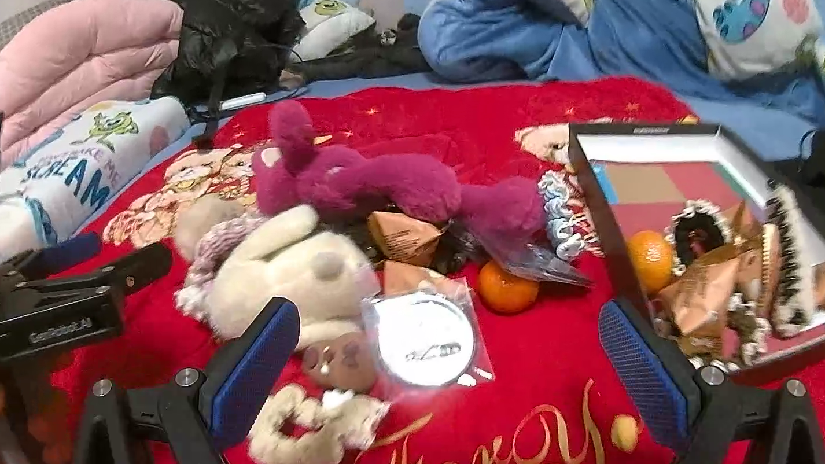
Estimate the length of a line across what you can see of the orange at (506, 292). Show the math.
Physical span ≈ 3.9 cm
Edges: (477, 278), (533, 305)
Apparent span = √((533 - 477)² + (305 - 278)²) = 62 px
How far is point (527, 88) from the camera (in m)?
0.635
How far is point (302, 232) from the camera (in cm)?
20.5
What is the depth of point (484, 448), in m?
0.136
